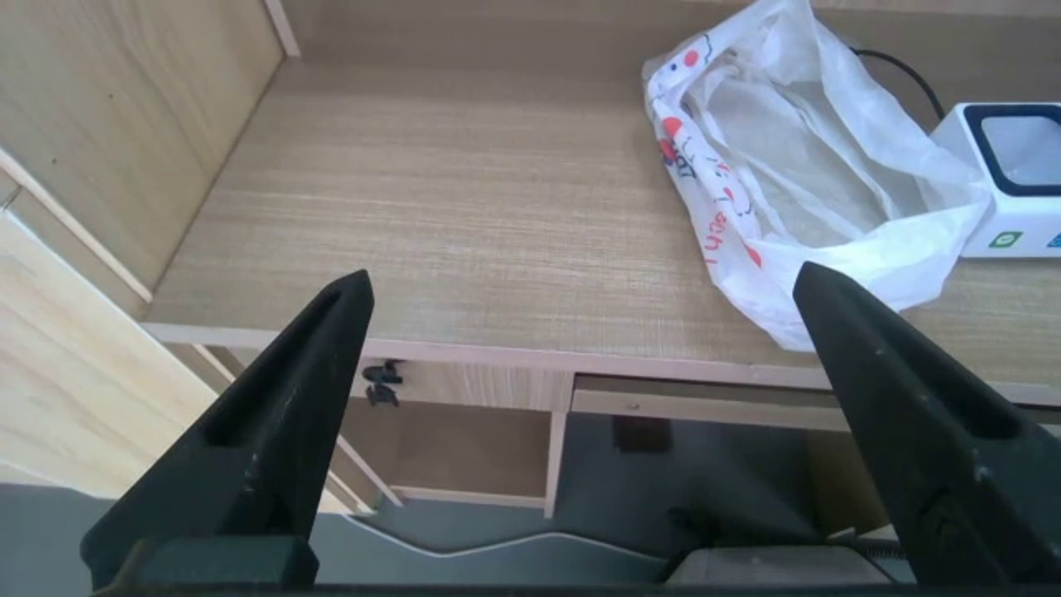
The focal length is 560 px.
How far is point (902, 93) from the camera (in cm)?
54.8
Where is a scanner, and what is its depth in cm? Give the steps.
Location: (1013, 158)
Edges: (996, 103), (996, 257)
Size in the image = 257 − 103 = 154 px
Actual size ≈ 12.1 cm
Depth = focal length × actual size / size in the image = 560 × 12.1 / 154 = 44.0 cm
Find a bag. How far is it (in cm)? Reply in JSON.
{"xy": [796, 166], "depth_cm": 47.8}
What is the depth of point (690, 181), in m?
0.43
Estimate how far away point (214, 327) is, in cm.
39.1
